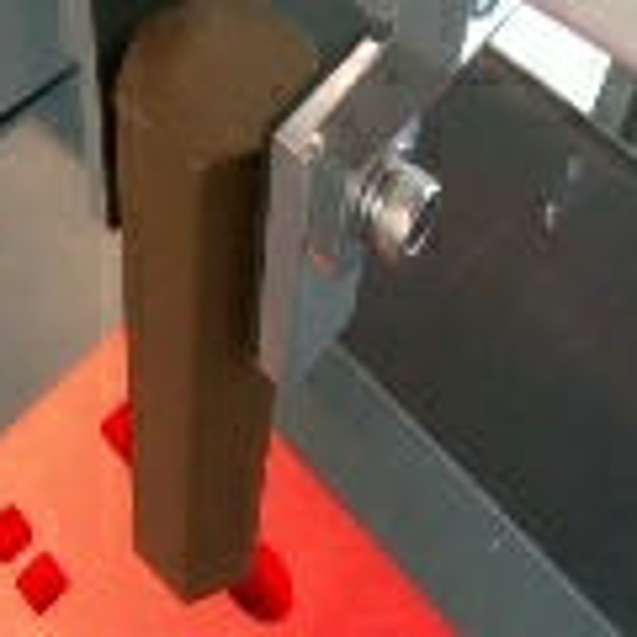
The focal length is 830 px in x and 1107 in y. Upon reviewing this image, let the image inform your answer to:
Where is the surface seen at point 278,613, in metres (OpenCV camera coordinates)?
(-0.018, 0.102, 0.376)

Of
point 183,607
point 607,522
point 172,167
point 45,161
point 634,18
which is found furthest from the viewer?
point 45,161

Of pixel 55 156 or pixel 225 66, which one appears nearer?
pixel 225 66

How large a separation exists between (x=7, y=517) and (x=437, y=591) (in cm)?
21.5

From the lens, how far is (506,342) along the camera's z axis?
41.2 centimetres

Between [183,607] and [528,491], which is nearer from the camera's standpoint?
[183,607]

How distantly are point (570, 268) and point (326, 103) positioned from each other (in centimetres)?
27.5

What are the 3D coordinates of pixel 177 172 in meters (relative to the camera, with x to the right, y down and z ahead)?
(-0.021, -0.016, 0.123)

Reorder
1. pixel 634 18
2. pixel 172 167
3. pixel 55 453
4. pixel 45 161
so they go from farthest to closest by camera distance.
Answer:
pixel 45 161 > pixel 55 453 > pixel 172 167 > pixel 634 18

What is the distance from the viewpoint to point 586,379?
0.391 meters

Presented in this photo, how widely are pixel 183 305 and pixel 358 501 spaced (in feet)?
1.048

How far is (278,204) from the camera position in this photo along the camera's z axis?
0.122 meters

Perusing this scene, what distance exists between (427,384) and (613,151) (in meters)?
0.147

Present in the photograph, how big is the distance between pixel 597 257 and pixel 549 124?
0.150 feet

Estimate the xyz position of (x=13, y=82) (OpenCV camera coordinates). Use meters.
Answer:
(-0.206, -0.121, 0.547)

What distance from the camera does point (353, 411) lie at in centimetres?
47.1

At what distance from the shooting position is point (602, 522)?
415 millimetres

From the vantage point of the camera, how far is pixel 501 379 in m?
0.422

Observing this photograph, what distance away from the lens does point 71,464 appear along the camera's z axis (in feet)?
1.216

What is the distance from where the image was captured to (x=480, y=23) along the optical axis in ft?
0.354

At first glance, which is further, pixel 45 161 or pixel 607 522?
pixel 45 161

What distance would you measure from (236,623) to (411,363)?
16.0cm

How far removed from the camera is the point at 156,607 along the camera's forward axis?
1.129ft
